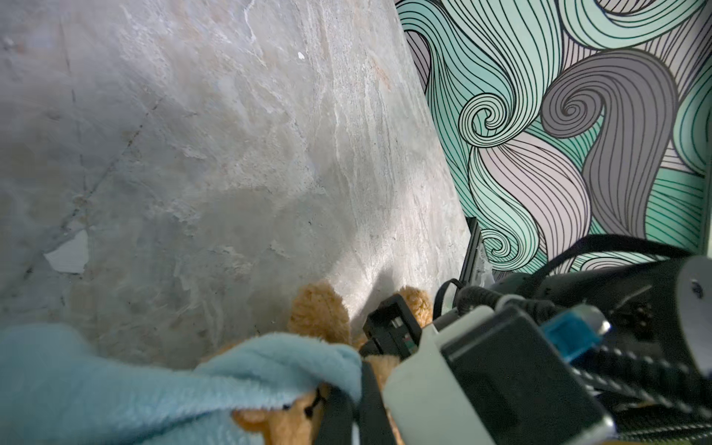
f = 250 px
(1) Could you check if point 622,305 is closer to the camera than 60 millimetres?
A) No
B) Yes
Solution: A
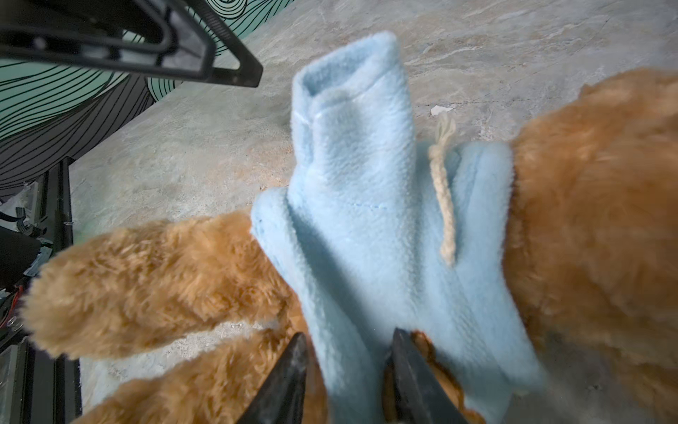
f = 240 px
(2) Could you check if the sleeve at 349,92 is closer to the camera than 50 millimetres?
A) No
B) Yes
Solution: A
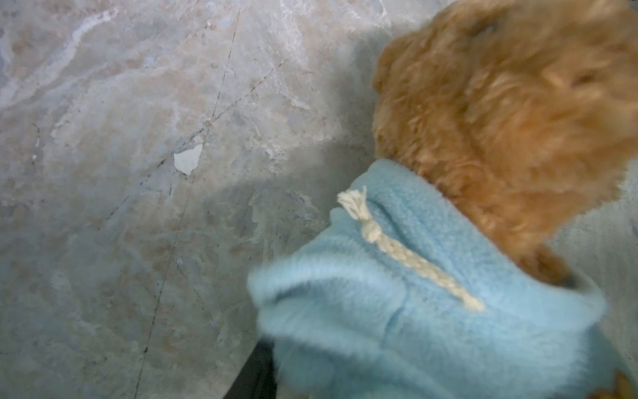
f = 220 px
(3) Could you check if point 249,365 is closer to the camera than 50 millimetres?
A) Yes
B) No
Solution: B
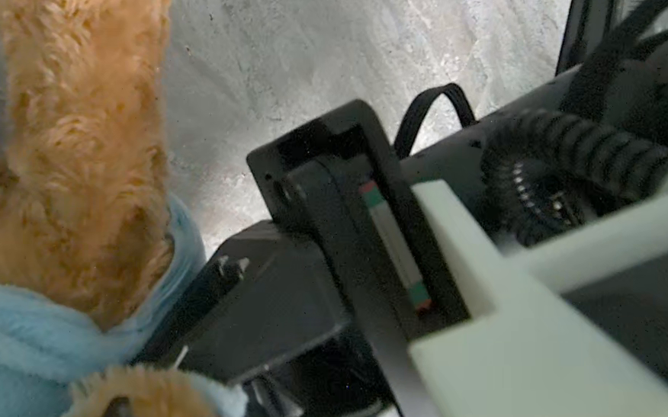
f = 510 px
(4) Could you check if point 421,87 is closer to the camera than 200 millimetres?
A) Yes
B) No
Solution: B
